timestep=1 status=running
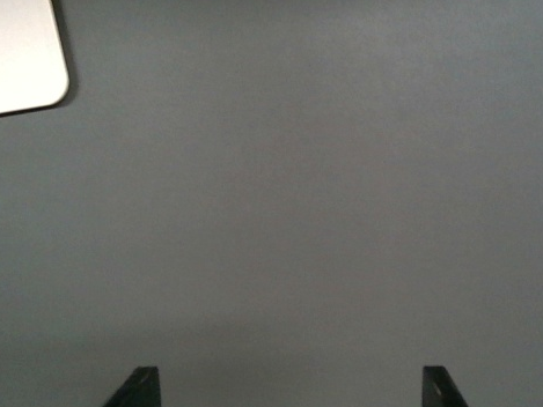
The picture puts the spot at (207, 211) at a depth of 24.7 inches.
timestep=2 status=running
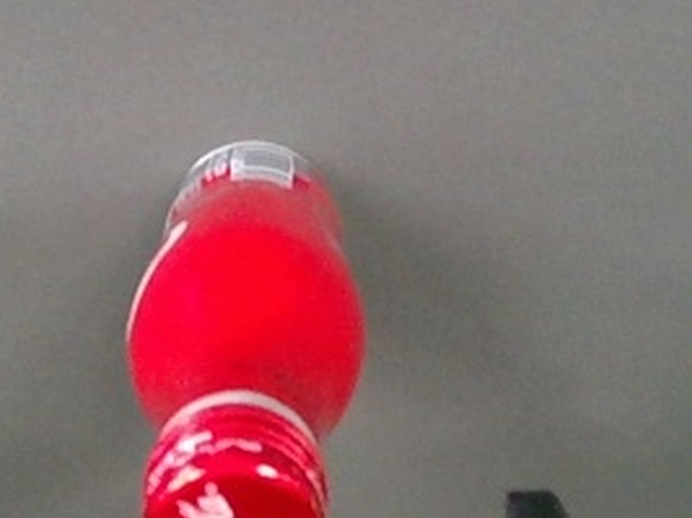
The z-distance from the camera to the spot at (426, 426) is 14.1 inches.
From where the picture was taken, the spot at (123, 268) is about 13.1 inches away.
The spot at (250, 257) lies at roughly 8.0 inches from the camera.
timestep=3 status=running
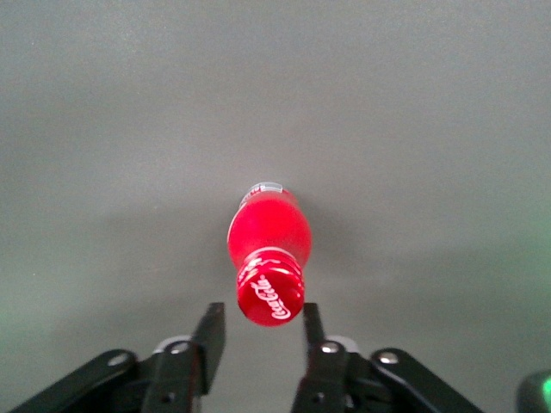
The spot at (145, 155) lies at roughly 12.1 inches from the camera.
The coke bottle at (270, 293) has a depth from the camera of 5.0 inches.
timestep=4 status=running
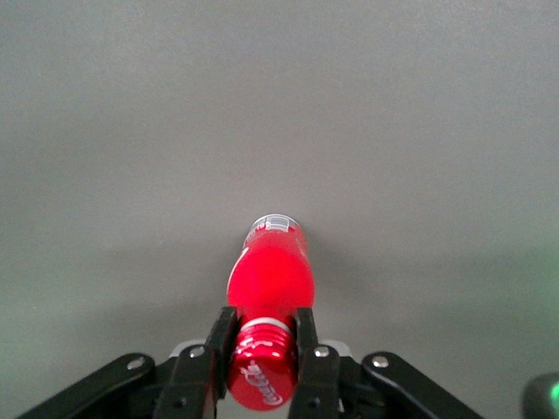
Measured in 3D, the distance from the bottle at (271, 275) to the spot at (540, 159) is 11.0 inches.
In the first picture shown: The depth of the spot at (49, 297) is 26.0 inches.
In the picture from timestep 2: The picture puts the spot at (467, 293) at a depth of 13.6 inches.
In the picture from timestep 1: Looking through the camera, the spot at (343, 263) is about 24.2 inches away.
